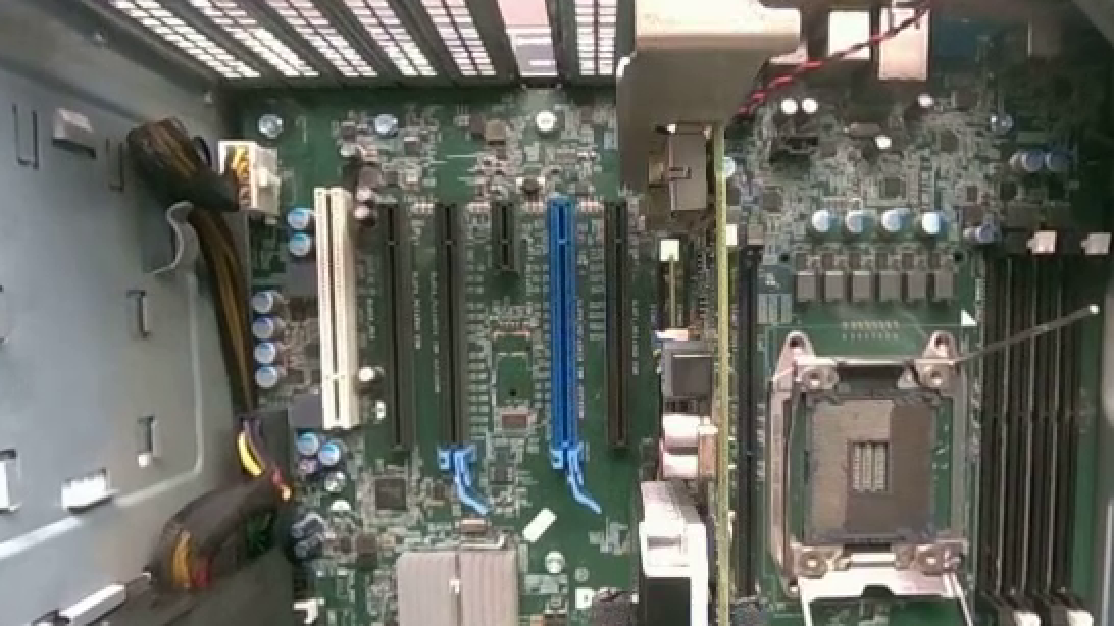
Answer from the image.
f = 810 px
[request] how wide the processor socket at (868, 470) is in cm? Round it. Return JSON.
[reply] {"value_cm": 8}
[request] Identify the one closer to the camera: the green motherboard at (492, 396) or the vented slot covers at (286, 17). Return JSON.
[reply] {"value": "vented slot covers"}
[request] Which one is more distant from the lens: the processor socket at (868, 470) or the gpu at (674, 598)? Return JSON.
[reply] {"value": "processor socket"}
